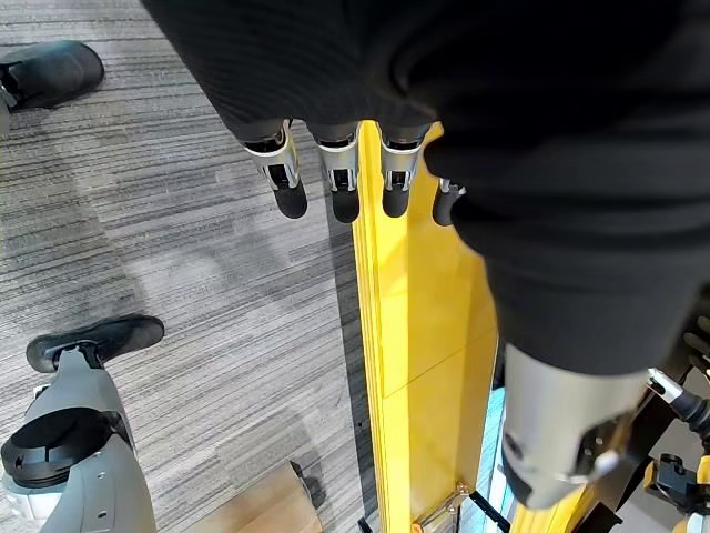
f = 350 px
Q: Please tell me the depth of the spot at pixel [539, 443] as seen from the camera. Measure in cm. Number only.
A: 7.5
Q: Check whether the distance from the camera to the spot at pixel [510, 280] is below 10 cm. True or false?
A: True.
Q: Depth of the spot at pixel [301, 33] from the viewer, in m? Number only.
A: 0.058
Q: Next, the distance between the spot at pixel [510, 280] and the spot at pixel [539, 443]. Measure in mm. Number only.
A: 39
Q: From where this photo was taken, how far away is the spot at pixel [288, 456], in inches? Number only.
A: 39.8
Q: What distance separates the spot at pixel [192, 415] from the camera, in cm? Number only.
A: 77.7
